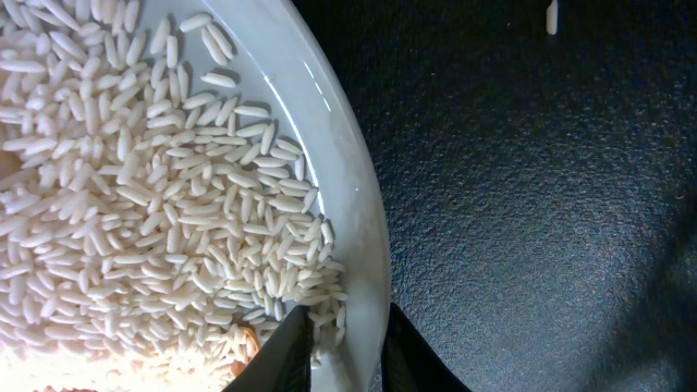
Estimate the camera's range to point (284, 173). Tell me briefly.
Point (284, 173) is at a depth of 8.2 centimetres.
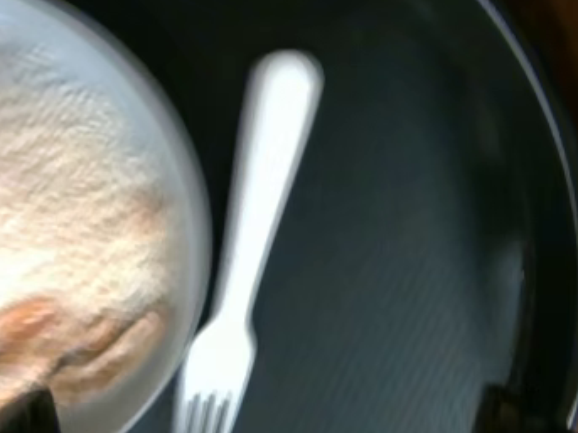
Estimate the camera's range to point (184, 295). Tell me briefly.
Point (184, 295) is at a depth of 20.8 centimetres.
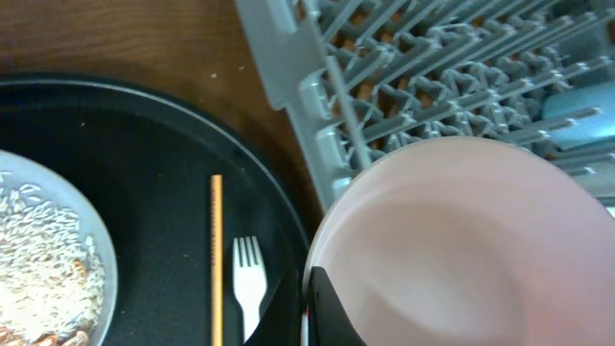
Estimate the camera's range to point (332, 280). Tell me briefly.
Point (332, 280) is at a depth of 12.8 centimetres.
